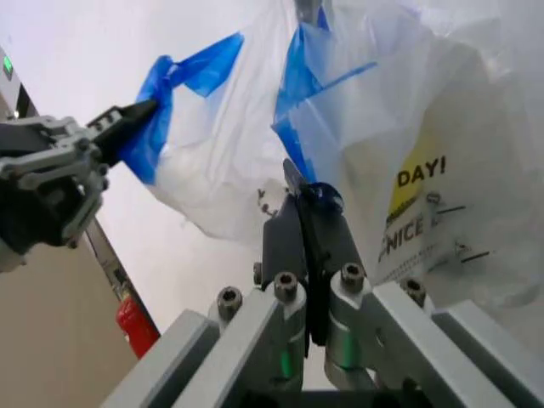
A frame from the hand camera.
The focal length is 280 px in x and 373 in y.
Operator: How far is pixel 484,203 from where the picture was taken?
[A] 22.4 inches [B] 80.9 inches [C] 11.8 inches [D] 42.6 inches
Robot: [C] 11.8 inches
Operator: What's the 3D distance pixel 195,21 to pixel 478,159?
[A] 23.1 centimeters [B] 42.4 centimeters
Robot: [B] 42.4 centimeters
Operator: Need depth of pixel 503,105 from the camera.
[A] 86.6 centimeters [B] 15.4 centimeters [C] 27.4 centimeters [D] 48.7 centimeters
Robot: [C] 27.4 centimeters
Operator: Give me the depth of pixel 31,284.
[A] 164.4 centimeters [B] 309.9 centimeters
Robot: [A] 164.4 centimeters
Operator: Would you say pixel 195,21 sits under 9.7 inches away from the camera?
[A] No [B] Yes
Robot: [A] No
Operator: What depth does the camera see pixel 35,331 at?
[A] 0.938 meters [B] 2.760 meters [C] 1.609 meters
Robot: [C] 1.609 meters
